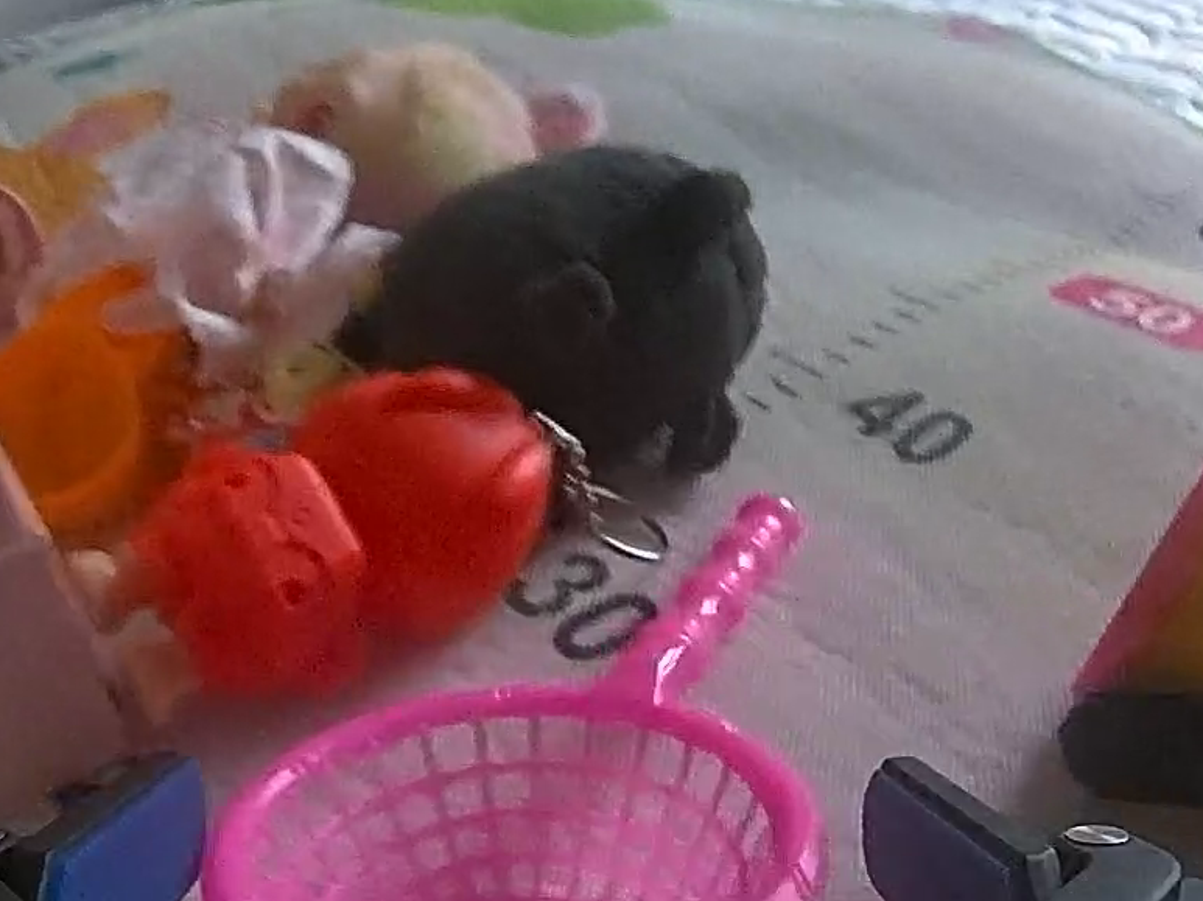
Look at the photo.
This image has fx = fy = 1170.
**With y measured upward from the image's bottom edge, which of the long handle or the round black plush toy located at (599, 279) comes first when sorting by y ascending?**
The long handle.

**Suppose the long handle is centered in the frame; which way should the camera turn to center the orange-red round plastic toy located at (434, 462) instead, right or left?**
Left.

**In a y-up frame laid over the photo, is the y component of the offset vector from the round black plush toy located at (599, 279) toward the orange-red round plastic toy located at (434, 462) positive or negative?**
Negative.

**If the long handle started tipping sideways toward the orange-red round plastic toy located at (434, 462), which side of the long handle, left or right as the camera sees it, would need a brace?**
Left.

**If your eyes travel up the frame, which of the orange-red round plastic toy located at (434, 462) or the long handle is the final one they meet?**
The orange-red round plastic toy.

